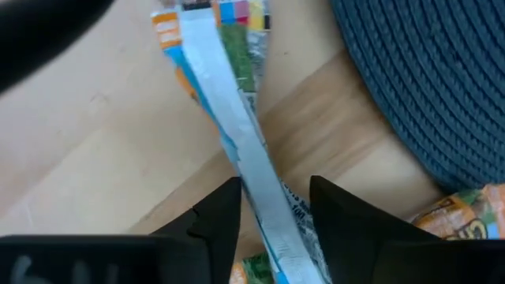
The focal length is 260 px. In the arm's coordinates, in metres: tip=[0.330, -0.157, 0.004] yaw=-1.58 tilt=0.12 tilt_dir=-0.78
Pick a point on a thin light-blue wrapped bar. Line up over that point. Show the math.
Thin light-blue wrapped bar: at (245, 150)
Going straight down, the gripper lands at: (278, 188)
Gap right in the picture ≈ -0.014 m
Gap up in the picture ≈ 0.020 m
Picture right, in the arm's axes = (cos(yaw), sin(yaw)) = (cos(-1.58), sin(-1.58)) = (-0.009, -1.000)
Picture up, in the arm's axes = (-sin(yaw), cos(yaw)) = (1.000, -0.009)
Move = gap right · picture right + gap up · picture up = -0.014 · (-0.009, -1.000) + 0.020 · (1.000, -0.009) = (0.020, 0.014) m
Target = tip + move = (0.330, -0.157) + (0.020, 0.014) = (0.350, -0.143) m
Distance to move = √(0.020² + 0.014²) = 0.024 m
Already lined up (within 0.02 m)? 0.024 ≥ 0.02, so no
